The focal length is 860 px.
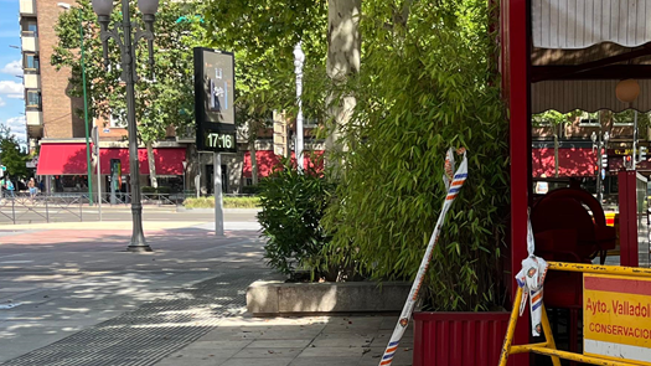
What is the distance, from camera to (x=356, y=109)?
6291mm

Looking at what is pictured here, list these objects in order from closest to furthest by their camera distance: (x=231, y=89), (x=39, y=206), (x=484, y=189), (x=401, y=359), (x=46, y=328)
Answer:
(x=484, y=189) < (x=401, y=359) < (x=46, y=328) < (x=231, y=89) < (x=39, y=206)

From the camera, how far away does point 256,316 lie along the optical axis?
10.5 meters

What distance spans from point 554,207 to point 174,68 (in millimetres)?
44942

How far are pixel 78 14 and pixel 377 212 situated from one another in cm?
4705

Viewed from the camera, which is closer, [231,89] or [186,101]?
[231,89]

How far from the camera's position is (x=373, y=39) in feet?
19.9

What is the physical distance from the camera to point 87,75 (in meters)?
49.7

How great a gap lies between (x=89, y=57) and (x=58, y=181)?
53.3 ft

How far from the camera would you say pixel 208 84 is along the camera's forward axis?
15.1 metres

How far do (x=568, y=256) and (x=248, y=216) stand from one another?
2928cm

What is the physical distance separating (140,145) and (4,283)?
42.5 meters

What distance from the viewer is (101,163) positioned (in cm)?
6164

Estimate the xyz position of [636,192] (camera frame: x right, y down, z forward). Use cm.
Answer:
(224, 7, 595)

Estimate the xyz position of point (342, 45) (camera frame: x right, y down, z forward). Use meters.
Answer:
(0.23, -1.67, 10.52)

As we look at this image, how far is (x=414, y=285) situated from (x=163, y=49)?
4664cm

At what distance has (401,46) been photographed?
19.7 ft

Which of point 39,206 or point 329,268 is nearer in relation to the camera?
point 329,268

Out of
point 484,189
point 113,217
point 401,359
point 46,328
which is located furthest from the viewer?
point 113,217

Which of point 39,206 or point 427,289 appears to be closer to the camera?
point 427,289

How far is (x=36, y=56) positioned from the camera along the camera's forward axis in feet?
233

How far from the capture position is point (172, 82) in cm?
4937

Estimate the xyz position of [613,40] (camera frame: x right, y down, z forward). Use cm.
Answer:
(175, -87, 508)
